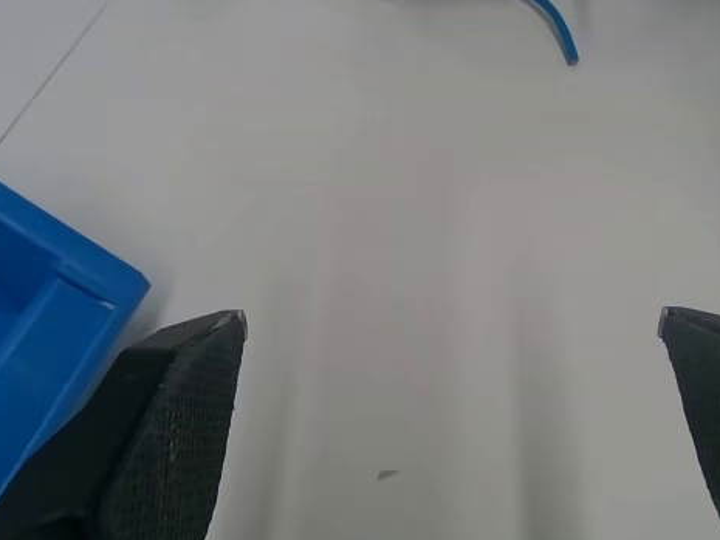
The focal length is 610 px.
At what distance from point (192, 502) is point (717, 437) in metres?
0.07

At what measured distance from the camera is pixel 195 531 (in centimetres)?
8.0

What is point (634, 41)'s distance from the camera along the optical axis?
282 millimetres

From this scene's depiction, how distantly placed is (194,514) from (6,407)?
115 millimetres

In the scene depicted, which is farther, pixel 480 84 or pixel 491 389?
pixel 480 84

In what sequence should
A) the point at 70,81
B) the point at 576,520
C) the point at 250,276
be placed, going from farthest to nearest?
the point at 70,81 → the point at 250,276 → the point at 576,520

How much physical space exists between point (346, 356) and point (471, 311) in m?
0.05

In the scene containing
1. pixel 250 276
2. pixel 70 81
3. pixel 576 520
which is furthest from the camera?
pixel 70 81

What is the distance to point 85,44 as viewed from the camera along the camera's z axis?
1.165 ft

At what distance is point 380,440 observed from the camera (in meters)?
0.20

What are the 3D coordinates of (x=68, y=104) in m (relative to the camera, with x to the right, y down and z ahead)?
(-0.149, -0.085, 0.323)

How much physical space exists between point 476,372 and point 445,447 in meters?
0.03

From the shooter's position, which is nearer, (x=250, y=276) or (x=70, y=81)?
(x=250, y=276)

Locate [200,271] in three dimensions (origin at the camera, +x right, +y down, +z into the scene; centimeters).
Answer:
(-6.2, 0.1, 24.4)

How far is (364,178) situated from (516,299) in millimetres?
85

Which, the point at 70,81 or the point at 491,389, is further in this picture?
the point at 70,81

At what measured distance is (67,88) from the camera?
0.33m

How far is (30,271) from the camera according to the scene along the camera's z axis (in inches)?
8.00

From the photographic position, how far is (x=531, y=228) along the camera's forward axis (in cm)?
23.2

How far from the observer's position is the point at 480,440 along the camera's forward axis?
19.1 centimetres

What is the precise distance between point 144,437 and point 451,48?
271 mm

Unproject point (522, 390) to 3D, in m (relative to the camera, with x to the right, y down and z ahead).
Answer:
(0.053, 0.040, 0.197)

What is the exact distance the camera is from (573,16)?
296mm
